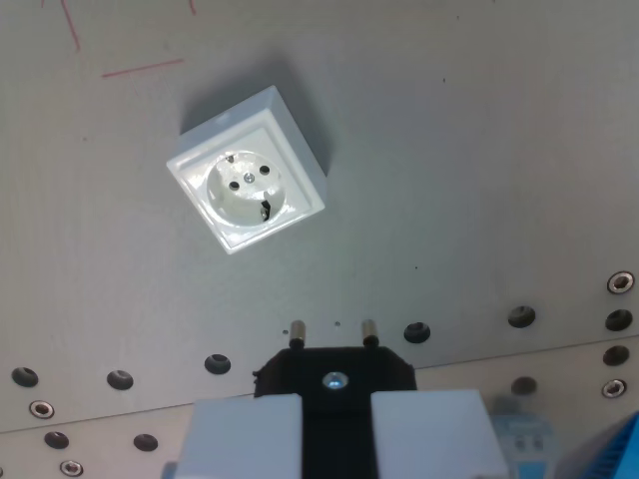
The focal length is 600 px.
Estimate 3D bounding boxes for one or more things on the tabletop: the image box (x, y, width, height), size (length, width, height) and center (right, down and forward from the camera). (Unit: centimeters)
1. white power socket: [167, 86, 159, 167]; [6.3, 6.1, 5.2]; [-3.6, -4.0, 32.9] cm

